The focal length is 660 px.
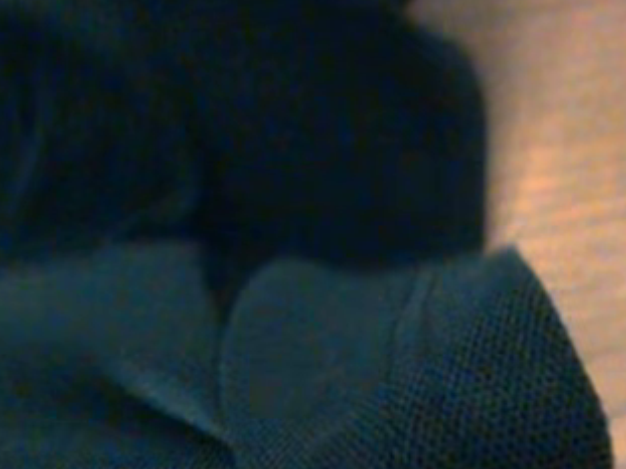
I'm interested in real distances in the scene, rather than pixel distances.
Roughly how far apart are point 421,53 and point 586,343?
0.129 metres

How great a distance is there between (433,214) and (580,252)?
57 millimetres

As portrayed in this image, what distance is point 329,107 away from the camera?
25.2 cm

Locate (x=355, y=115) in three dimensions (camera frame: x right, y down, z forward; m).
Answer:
(0.016, -0.045, 0.252)

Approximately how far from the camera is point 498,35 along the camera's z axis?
244mm

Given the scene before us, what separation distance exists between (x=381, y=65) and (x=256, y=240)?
0.270 feet

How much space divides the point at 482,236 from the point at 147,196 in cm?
13.2

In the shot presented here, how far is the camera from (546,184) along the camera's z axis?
248 millimetres

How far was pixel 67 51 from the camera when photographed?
0.825 ft

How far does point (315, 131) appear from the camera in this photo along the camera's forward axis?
0.832 ft

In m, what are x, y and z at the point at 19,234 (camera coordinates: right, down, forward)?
(-0.119, 0.000, 0.264)

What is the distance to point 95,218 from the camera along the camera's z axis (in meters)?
0.263

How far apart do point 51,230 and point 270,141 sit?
0.096 metres

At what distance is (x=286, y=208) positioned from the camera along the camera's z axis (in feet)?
0.845

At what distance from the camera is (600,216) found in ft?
0.810

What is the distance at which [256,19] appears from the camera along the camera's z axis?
0.812 feet

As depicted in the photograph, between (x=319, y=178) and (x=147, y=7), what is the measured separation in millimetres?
91

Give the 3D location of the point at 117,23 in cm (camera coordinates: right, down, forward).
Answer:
(-7.4, -8.0, 24.9)
